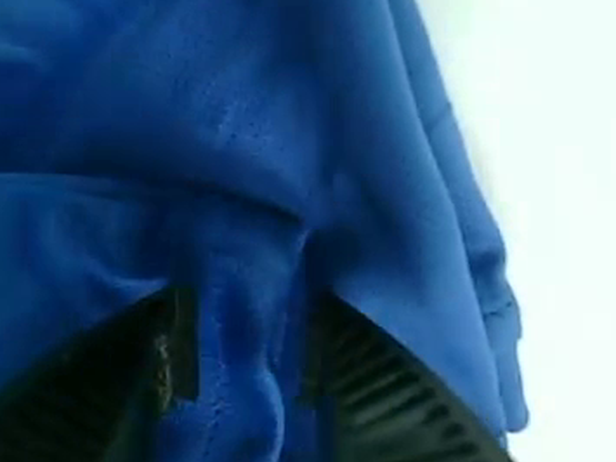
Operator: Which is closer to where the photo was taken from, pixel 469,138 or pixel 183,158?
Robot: pixel 183,158
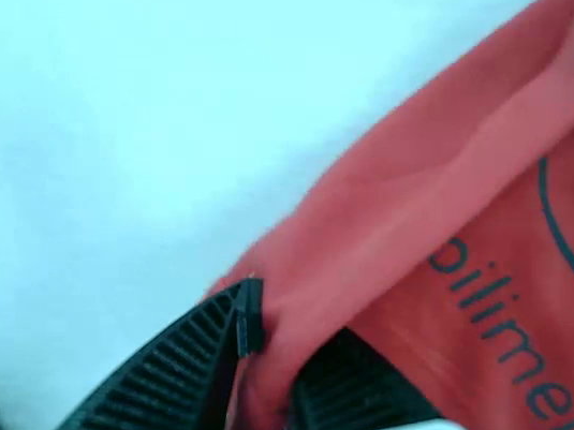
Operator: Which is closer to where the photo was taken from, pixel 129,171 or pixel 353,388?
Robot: pixel 353,388
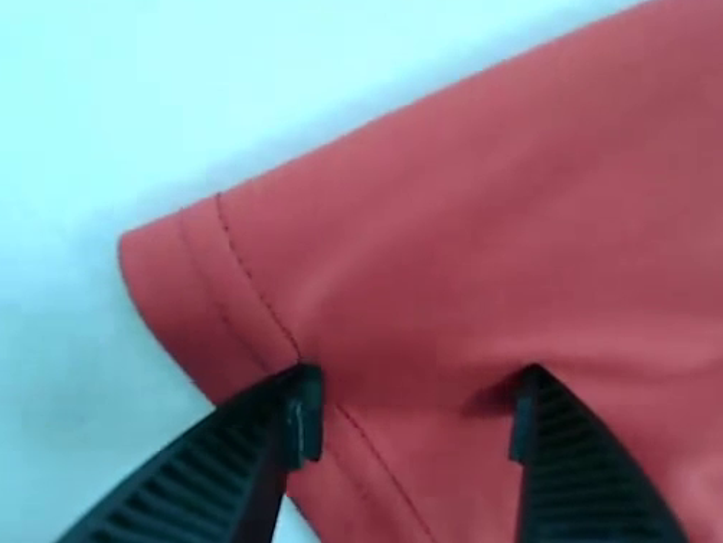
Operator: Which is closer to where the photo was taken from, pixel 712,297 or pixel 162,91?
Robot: pixel 162,91
